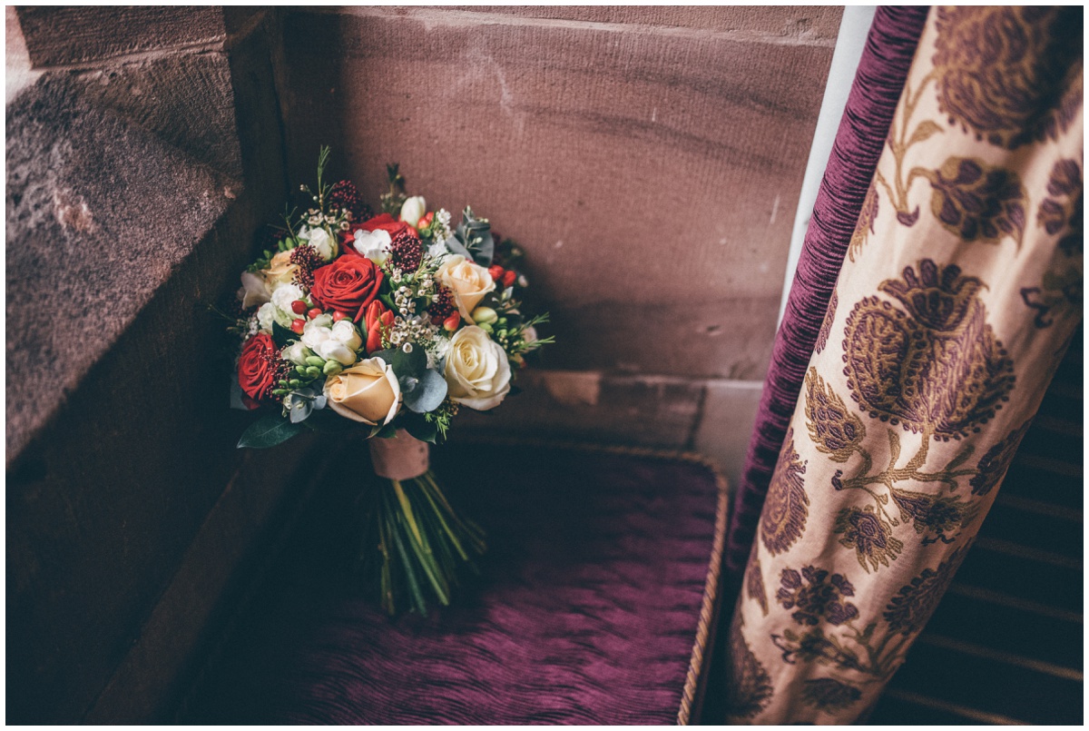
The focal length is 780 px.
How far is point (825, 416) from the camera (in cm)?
54.1
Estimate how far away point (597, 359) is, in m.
0.84
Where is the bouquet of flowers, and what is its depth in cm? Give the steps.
Location: (385, 358)
Endpoints: (326, 148), (424, 612)
Apparent size = sqrt((424 - 326)**2 + (612 - 148)**2) = 474 px
Physical size ~ 34.6 cm
Distance from the camera = focal length * physical size / apparent size = 780 * 34.6 / 474 = 56.9 cm
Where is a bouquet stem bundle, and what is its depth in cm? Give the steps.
Location: (416, 540)
Endpoints: (397, 438), (425, 615)
Apparent size = sqrt((425 - 397)**2 + (615 - 438)**2) = 179 px
Physical size ~ 15.5 cm
Distance from the camera = focal length * physical size / apparent size = 780 * 15.5 / 179 = 67.5 cm
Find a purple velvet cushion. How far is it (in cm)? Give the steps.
Location: (514, 625)
Endpoints: (191, 698), (710, 546)
Apparent size = sqrt((710 - 191)**2 + (698 - 546)**2) = 541 px
Physical size ~ 47.6 cm
Distance from the camera = focal length * physical size / apparent size = 780 * 47.6 / 541 = 68.6 cm
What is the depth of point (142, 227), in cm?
52.8
